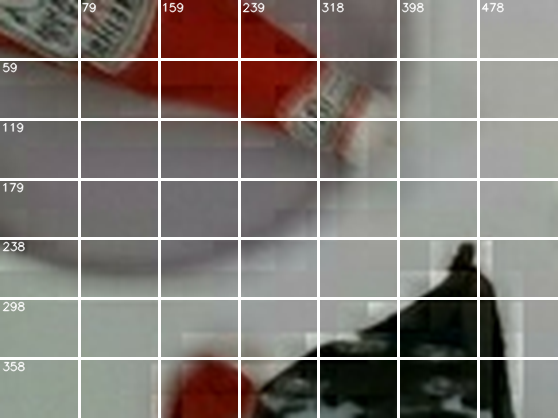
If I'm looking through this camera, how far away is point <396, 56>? 58.6 centimeters
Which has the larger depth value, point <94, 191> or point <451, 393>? point <94, 191>
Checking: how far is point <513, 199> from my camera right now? 58.6 centimeters
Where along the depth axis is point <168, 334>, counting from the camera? 61.2 centimeters
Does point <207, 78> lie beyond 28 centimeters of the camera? yes
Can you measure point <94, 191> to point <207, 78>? 10.0 centimeters
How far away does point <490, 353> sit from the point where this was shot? 13.3 centimeters
